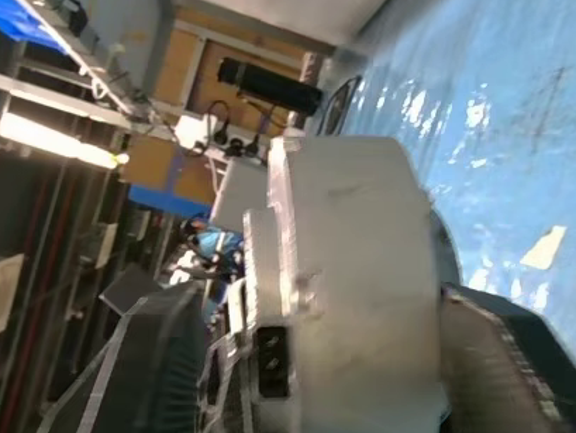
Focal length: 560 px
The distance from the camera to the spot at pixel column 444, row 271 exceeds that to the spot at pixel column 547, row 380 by 3 cm.
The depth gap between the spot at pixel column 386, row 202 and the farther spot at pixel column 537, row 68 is 28 cm.
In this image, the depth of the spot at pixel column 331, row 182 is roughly 11 cm.
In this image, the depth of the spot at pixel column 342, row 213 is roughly 10 cm.
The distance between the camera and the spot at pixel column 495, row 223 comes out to 37 cm.
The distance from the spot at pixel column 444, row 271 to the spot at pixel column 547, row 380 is 3 cm.
